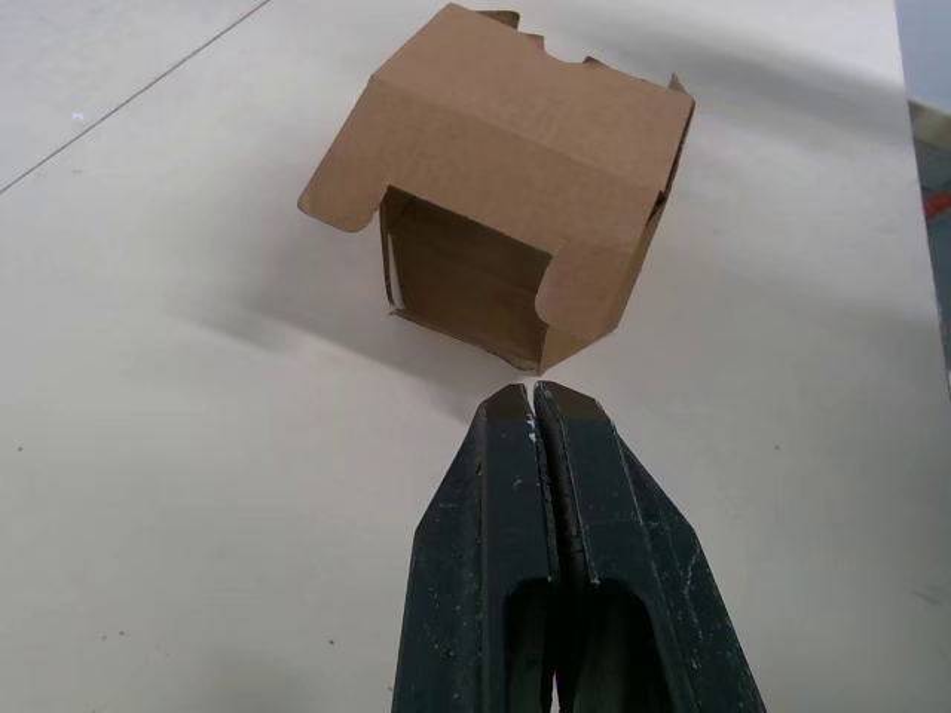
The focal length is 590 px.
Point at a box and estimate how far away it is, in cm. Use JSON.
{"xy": [516, 167], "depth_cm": 17.6}
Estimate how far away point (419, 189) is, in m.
0.175
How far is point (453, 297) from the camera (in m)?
0.219
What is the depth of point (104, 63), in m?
0.285
